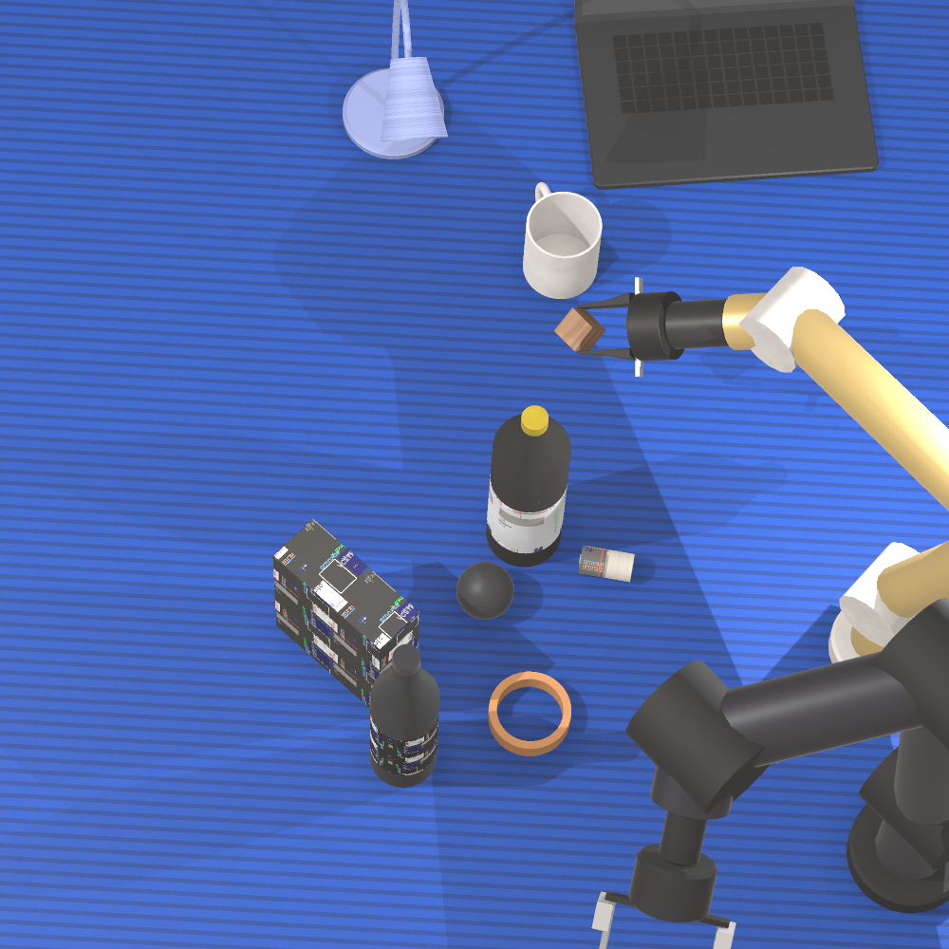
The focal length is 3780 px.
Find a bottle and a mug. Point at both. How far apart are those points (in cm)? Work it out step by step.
Bottle: pixel (404, 720), depth: about 411.0 cm
Mug: pixel (561, 243), depth: about 458.2 cm
Difference across the image: about 57.7 cm
Depth difference = 458.2 - 411.0 = 47.2 cm
Total distance = sqrt(difference across the image^2 + depth difference^2) = sqrt(57.7^2 + 47.2^2) = 74.5 cm
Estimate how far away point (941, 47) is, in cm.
471.9
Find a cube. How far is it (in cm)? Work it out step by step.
Location: (580, 329)
Opposite edges: (566, 316), (594, 344)
Span in pixels = sqrt((594 - 566)^2 + (344 - 316)^2) = 40 px
Physical span: about 4.5 cm
Depth = focal length * physical span / span in pixels = 3780 * 4.5 / 40 = 425.2 cm
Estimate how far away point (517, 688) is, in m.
4.342
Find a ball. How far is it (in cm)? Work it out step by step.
Location: (485, 590)
Opposite edges: (456, 590), (513, 590)
Span in pixels = 513 - 456 = 57 px
Physical span: about 6.5 cm
Depth = focal length * physical span / span in pixels = 3780 * 6.5 / 57 = 431.1 cm
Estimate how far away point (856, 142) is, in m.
4.644
